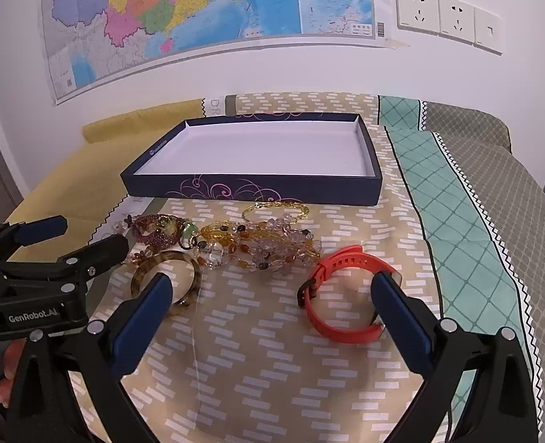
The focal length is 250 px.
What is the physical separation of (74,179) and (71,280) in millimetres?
405

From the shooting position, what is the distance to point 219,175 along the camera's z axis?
23.3 centimetres

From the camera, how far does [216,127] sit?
1.283 ft

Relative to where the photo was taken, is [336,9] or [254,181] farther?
[336,9]

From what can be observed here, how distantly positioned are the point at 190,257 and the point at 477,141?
1.549 ft

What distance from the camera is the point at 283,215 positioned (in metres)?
0.234

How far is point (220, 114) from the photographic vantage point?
45.4cm

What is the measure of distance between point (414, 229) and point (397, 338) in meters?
0.147

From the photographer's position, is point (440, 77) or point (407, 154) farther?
point (440, 77)

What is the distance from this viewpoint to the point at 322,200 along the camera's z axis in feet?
0.765

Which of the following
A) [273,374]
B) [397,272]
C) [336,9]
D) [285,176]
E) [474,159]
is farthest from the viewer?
[336,9]

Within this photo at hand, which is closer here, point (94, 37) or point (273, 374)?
point (273, 374)

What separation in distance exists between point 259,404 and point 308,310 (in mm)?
69

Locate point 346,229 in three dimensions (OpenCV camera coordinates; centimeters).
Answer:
(6.5, 0.7, 21.1)

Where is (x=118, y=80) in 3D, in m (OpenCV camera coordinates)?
(-0.383, -0.341, 0.450)

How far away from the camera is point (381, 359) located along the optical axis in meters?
0.126

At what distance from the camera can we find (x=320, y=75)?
15.50 inches

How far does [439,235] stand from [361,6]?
1.305 ft

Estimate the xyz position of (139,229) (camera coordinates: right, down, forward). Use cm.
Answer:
(-14.0, 1.1, 23.3)

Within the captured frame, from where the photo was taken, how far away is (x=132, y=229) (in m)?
0.234

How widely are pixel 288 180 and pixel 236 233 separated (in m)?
0.068

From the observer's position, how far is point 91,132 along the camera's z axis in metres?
0.528

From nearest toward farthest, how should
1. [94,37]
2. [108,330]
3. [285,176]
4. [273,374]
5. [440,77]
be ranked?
[108,330], [273,374], [285,176], [440,77], [94,37]
